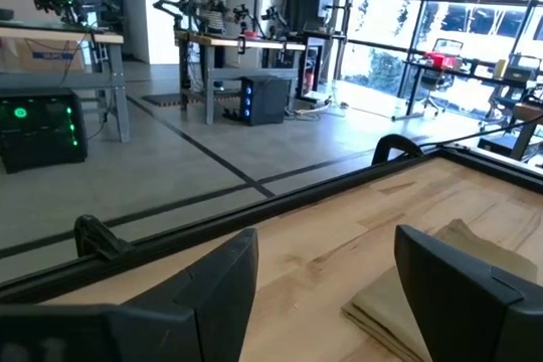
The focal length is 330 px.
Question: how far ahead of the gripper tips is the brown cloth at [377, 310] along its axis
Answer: 144 millimetres

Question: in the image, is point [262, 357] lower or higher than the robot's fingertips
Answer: lower

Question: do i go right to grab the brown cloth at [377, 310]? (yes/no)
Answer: yes

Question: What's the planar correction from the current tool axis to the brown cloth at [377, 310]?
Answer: right by 65 millimetres, then down by 154 millimetres

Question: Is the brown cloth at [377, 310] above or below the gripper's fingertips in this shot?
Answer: below

